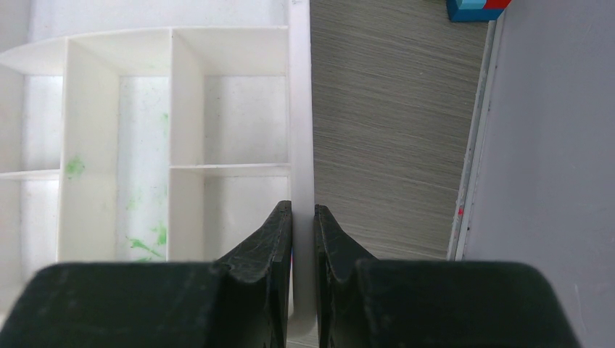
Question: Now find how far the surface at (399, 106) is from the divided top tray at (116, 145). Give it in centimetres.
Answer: I'd say 33.6 cm.

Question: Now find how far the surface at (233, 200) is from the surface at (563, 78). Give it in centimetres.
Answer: I'd say 37.0 cm.

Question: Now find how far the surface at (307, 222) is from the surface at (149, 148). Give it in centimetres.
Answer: I'd say 11.6 cm.

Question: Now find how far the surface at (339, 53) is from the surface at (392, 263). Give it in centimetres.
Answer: I'd say 41.5 cm.

